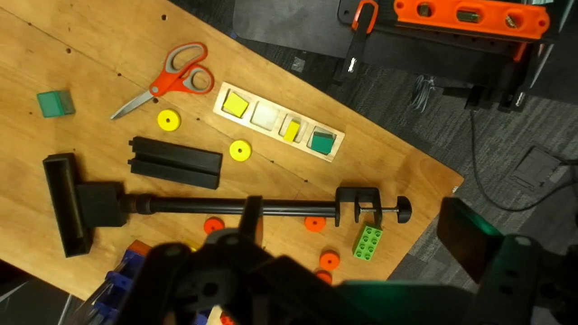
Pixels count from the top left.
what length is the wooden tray About 21.5 centimetres.
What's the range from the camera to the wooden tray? About 54.1 centimetres.
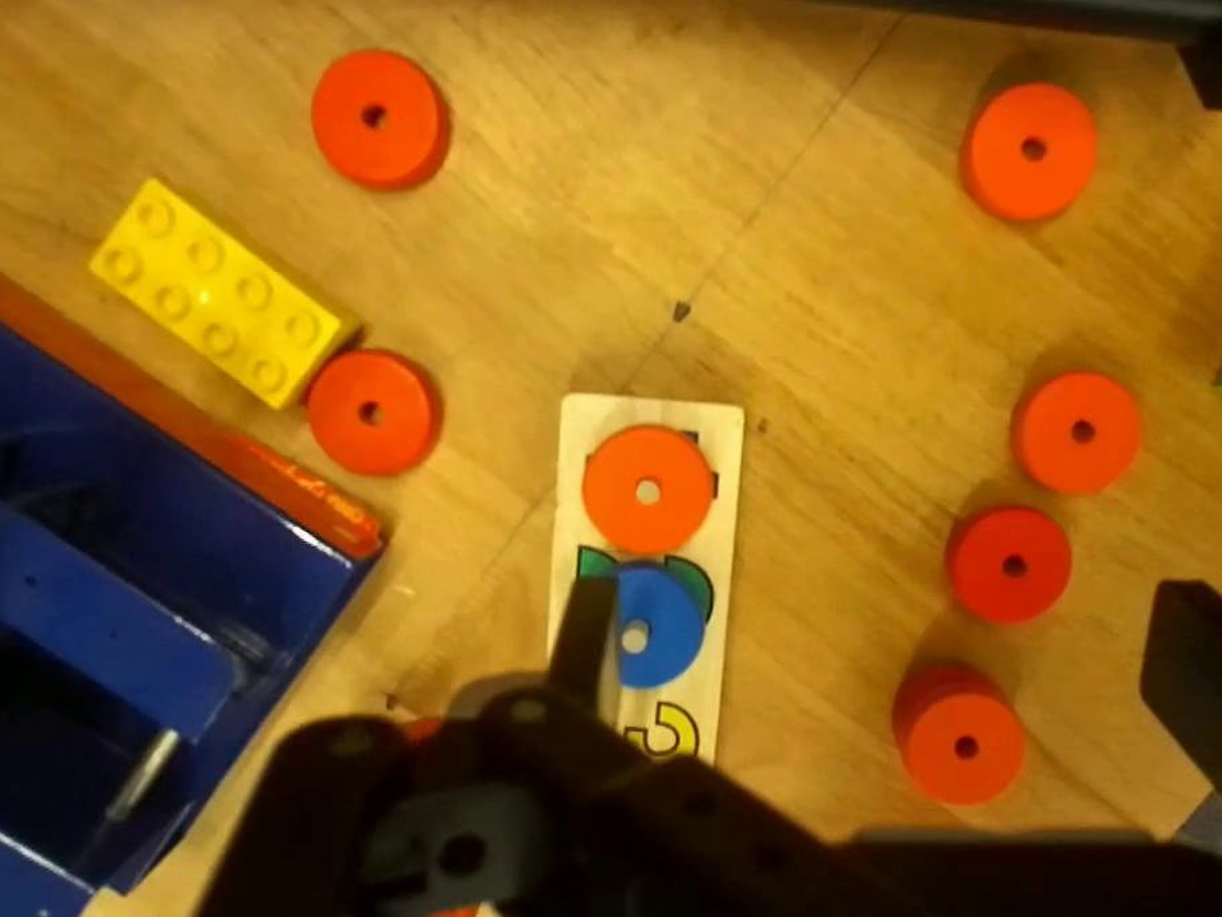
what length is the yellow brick About 6.6 centimetres.
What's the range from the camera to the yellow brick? About 27.0 centimetres.
